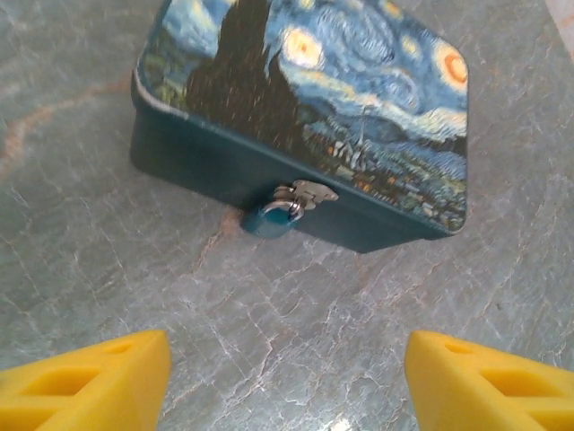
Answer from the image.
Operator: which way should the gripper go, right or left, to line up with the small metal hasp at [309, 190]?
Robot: right
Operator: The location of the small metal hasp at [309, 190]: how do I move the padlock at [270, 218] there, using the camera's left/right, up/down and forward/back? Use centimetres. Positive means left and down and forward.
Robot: [-1.9, -1.3, -3.0]
